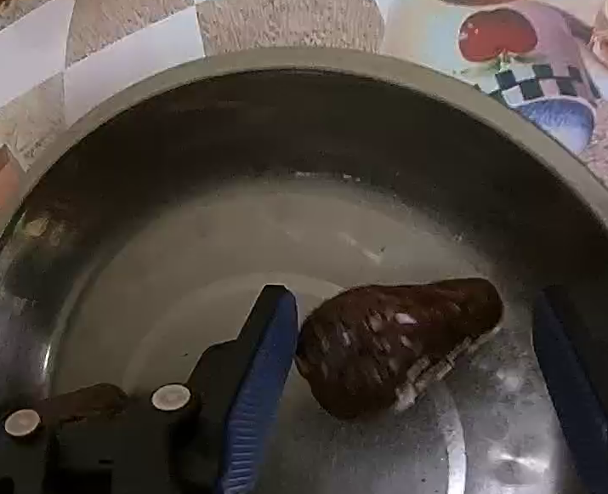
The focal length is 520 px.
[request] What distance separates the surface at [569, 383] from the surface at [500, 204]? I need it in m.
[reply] 0.064
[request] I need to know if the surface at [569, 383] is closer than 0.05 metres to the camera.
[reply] No.
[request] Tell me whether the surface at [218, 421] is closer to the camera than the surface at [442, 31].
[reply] Yes.
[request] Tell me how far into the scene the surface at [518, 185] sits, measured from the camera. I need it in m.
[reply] 0.126
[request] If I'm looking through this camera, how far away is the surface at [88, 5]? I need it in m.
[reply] 0.212
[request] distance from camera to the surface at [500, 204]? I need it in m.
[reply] 0.134
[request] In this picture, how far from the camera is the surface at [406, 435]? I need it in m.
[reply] 0.143
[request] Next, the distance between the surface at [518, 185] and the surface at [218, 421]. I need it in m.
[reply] 0.094
